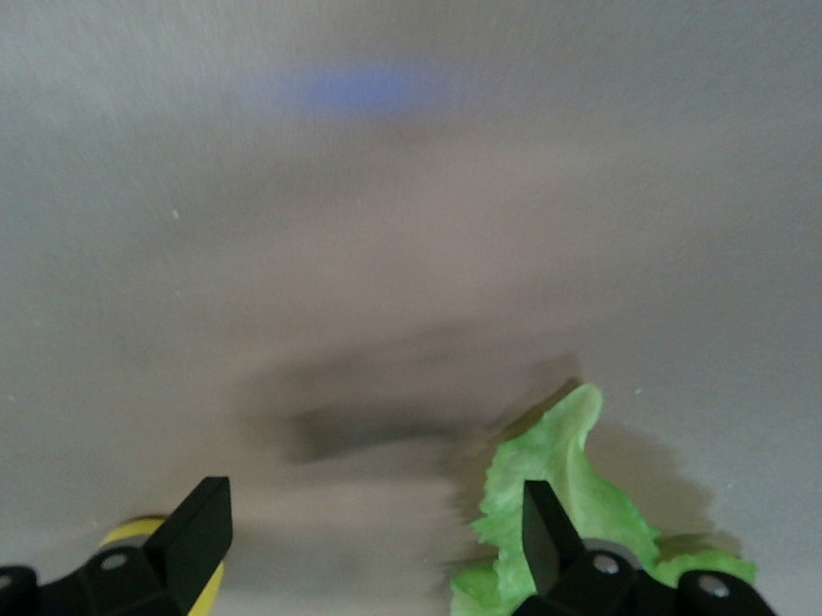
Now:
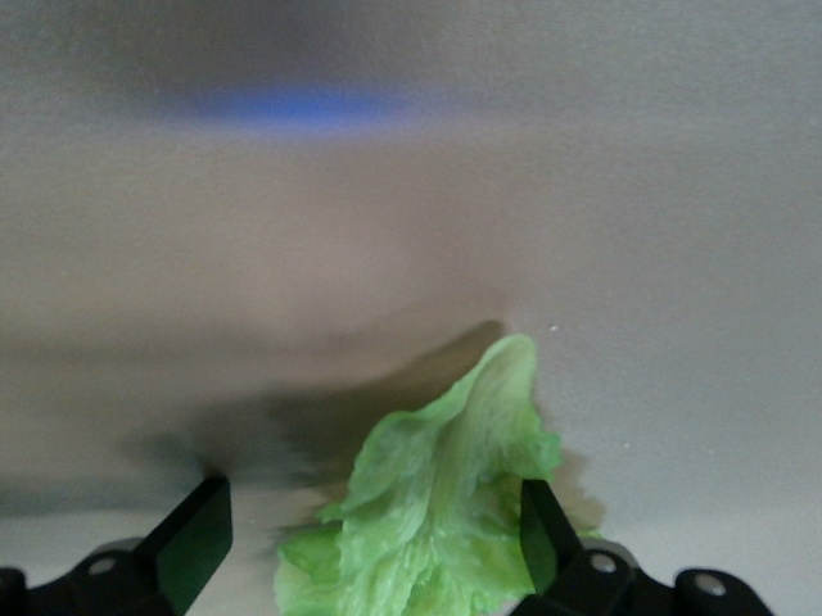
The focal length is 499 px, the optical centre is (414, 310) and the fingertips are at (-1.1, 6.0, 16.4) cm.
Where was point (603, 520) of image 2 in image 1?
[741, 555]
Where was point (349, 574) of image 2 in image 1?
[509, 598]
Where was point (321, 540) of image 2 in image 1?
[484, 572]
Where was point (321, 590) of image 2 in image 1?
[488, 613]
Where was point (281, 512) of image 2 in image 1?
[448, 547]
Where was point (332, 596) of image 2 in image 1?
out of view
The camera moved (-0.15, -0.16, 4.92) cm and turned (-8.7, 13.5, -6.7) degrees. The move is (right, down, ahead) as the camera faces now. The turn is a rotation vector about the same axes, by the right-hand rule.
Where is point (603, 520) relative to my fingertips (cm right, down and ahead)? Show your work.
In image 1: (741, 555)
Lens distortion: small
With the camera's turn undone = (741, 555) rotated by (8.7, -13.5, 6.7) degrees = (559, 471)
Parallax in y = 471 - 520 = -49 px
Pixels from centre = 471 - 310 = 161 px
Depth = (focal length · move down - pixels from centre · move ahead) / parallax = (499 · (-0.16) - 161 · 4.92) / (-49) = (-79.84 - 792.12) / (-49) = -871.96 / (-49) = 17.8 cm
Right of the camera = (x - centre x) · depth / focal length = (603 - 414) · 17.8 / 499 = 6.7 cm
Down from the camera = (y - centre y) · depth / focal length = (520 - 310) · 17.8 / 499 = 7.5 cm
Offset = (right, down, depth) - fingertips = (6.7, 7.5, 17.8) - (-1.1, 6.0, 16.4) = (7.8, 1.5, 1.4) cm
If I closed now, would that point be between the fingertips? no
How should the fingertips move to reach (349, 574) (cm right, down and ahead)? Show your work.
In image 1: (509, 598)
Lens distortion: small
With the camera's turn undone = (509, 598) rotated by (8.7, -13.5, 6.7) degrees = (361, 504)
Parallax in y = 504 - 574 = -70 px
Pixels from centre = 504 - 310 = 194 px
Depth = (focal length · move down - pixels from centre · move ahead) / parallax = (499 · (-0.16) - 194 · 4.92) / (-70) = (-79.84 - 954.48) / (-70) = -1034.32 / (-70) = 14.8 cm
Right of the camera = (x - centre x) · depth / focal length = (349 - 414) · 14.8 / 499 = -1.9 cm
Down from the camera = (y - centre y) · depth / focal length = (574 - 310) · 14.8 / 499 = 7.8 cm
Offset = (right, down, depth) - fingertips = (-1.9, 7.8, 14.8) - (-1.1, 6.0, 16.4) = (-0.8, 1.8, -1.6) cm
If I closed now, would that point be between the fingertips? maybe
